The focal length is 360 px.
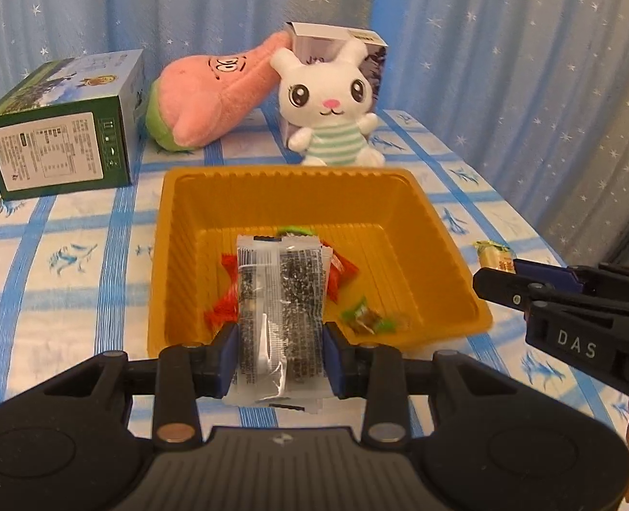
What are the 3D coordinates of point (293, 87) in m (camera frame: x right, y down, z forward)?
(-0.023, -0.210, 0.415)

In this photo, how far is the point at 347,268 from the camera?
14.25 inches

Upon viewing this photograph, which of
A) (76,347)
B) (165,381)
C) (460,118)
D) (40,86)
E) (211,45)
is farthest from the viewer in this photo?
(460,118)

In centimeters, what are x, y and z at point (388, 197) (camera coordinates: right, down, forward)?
(8.6, -6.7, 41.0)

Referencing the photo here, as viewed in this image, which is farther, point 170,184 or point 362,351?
point 170,184

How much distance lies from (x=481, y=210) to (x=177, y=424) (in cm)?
53.2

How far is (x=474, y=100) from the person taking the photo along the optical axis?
0.721 metres

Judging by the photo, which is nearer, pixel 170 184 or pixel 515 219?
pixel 170 184

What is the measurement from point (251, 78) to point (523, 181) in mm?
840

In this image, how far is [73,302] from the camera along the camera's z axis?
0.942 feet

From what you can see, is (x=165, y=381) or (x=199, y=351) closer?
(x=165, y=381)

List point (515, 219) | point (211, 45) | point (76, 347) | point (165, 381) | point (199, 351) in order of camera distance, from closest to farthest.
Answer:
point (165, 381) → point (199, 351) → point (76, 347) → point (515, 219) → point (211, 45)

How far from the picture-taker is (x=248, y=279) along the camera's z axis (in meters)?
0.160

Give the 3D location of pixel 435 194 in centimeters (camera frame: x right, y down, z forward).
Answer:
(18.1, -8.8, 50.9)

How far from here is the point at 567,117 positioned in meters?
0.759

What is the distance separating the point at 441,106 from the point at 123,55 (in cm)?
66.4

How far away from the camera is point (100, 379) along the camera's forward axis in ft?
0.240

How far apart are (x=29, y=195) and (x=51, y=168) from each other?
2.31 inches

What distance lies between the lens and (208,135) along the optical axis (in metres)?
0.439

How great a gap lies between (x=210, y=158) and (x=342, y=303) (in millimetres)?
298

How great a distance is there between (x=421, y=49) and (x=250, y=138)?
0.437 m

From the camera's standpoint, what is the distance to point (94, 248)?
0.337 metres

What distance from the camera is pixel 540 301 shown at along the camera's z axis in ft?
0.480
